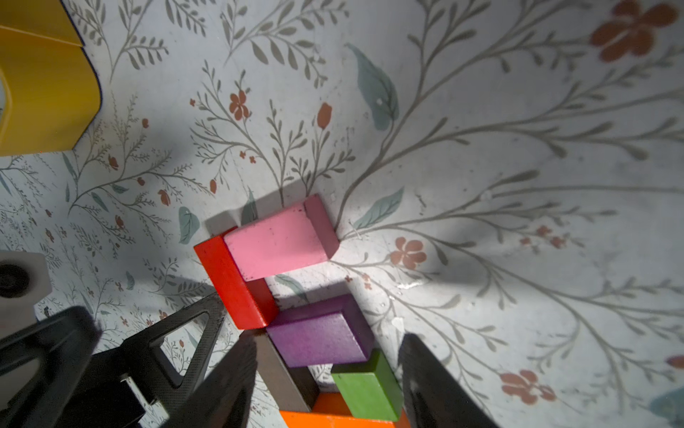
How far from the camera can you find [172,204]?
17.2cm

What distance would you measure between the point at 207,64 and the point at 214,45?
0.010 m

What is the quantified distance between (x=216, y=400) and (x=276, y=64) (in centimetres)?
12.1

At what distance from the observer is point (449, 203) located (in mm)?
98

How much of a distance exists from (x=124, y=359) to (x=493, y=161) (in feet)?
0.795

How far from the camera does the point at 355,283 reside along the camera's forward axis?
13.0 cm

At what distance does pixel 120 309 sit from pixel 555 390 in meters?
0.378

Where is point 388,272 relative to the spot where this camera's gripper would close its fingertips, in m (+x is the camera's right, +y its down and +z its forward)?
(0.028, -0.022, 0.024)

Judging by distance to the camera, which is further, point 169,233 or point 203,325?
point 203,325

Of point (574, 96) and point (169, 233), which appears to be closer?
point (574, 96)

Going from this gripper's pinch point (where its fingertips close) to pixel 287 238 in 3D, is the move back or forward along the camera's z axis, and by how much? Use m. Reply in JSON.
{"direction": "forward", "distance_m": 0.023}

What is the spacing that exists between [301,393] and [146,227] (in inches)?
6.66

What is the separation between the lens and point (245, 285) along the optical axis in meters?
0.145

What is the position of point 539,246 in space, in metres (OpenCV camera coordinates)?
(0.078, 0.013, 0.090)

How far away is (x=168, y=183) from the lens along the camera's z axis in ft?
0.546

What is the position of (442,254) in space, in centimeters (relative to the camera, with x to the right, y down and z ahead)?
(4.9, 1.8, 10.5)

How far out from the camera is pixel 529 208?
0.288 ft

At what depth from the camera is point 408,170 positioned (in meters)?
0.100

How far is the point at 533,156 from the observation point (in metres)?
0.083

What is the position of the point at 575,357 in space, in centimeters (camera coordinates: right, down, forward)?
(9.9, 5.6, 9.7)

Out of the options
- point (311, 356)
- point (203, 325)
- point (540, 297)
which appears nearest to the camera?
point (540, 297)

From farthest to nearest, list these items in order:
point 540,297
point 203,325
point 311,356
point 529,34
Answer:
1. point 203,325
2. point 311,356
3. point 540,297
4. point 529,34

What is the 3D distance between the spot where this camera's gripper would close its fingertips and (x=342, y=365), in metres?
0.054

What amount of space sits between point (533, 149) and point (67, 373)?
162mm

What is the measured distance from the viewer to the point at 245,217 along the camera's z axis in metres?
0.147

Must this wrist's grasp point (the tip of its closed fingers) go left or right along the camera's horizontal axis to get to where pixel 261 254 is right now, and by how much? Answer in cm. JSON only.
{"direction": "left", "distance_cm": 3.8}

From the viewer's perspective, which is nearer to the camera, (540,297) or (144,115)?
(540,297)
